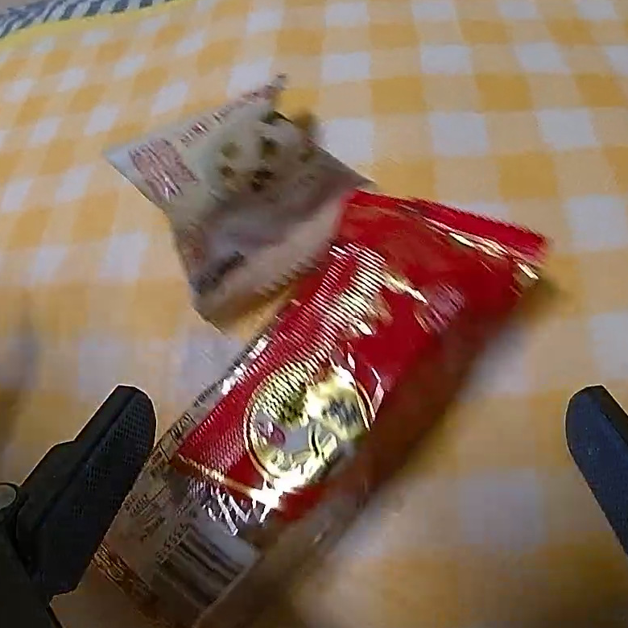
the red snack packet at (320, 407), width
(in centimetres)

About 4.5 cm

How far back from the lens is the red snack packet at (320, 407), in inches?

About 4.0 in

